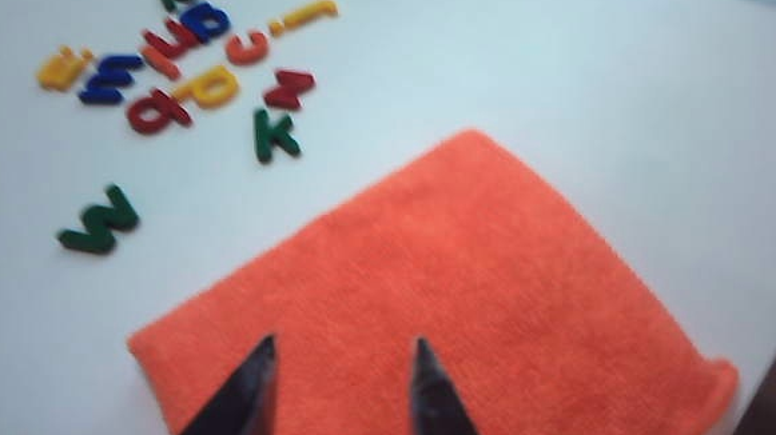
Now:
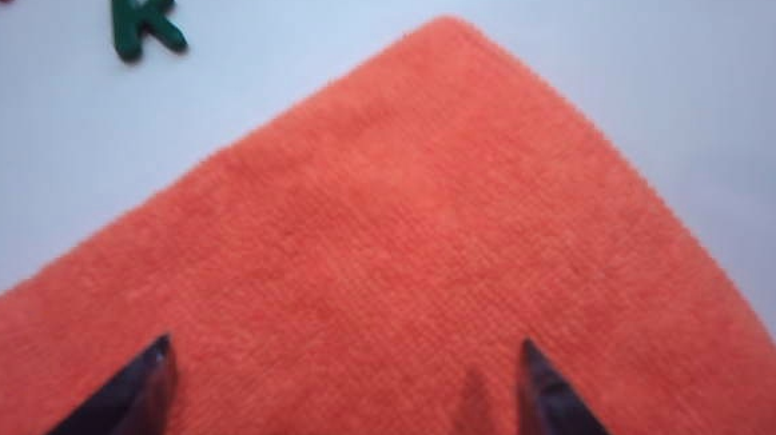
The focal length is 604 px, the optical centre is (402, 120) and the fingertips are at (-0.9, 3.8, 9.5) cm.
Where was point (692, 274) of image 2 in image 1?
[623, 290]
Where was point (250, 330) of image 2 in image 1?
[338, 322]
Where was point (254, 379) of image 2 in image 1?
[340, 350]
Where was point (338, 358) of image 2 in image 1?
[392, 337]
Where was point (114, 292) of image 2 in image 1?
[258, 296]
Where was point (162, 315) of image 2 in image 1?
[285, 311]
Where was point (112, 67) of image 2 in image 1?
[253, 166]
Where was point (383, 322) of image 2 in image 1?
[420, 315]
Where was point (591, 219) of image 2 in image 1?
[555, 253]
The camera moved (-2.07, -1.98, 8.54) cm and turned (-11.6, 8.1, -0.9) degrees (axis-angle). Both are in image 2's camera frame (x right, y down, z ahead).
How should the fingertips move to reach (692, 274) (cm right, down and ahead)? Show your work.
In image 1: (623, 290)
Lens distortion: small
Without the rotation = (623, 290) rotated by (11.6, -8.1, 0.9) degrees = (523, 162)
Parallax in x = 523 − 692 = -169 px
Pixels from centre = 523 − 402 = 121 px
Depth = (focal length × move right − pixels from centre × move ahead) / parallax = (604 × (-2.07) − 121 × 8.54) / (-169) = (-1250.28 − 1033.34) / (-169) = -2283.62 / (-169) = 13.5 cm
Right of the camera = (x − centre x) × depth / focal length = (692 − 402) × 13.5 / 604 = 6.5 cm
Down from the camera = (y − centre y) × depth / focal length = (274 − 120) × 13.5 / 604 = 3.4 cm
Offset = (right, down, depth) − fingertips = (6.5, 3.4, 13.5) − (-0.9, 3.8, 9.5) = (7.4, -0.4, 4.0) cm
Would the fingertips close on that exact spot? no
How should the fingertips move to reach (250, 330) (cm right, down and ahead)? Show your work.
In image 1: (338, 322)
Lens distortion: small
Without the rotation = (338, 322) rotated by (11.6, -8.1, 0.9) degrees = (252, 194)
Parallax in y = 194 − 330 = -136 px
Pixels from centre = 194 − 120 = 74 px
Depth = (focal length × move down − pixels from centre × move ahead) / parallax = (604 × (-1.98) − 74 × 8.54) / (-136) = (-1195.92 − 631.96) / (-136) = -1827.88 / (-136) = 13.4 cm
Right of the camera = (x − centre x) × depth / focal length = (250 − 402) × 13.4 / 604 = -3.4 cm
Down from the camera = (y − centre y) × depth / focal length = (330 − 120) × 13.4 / 604 = 4.7 cm
Offset = (right, down, depth) − fingertips = (-3.4, 4.7, 13.4) − (-0.9, 3.8, 9.5) = (-2.5, 0.9, 3.9) cm
Would the fingertips close on that exact spot? no
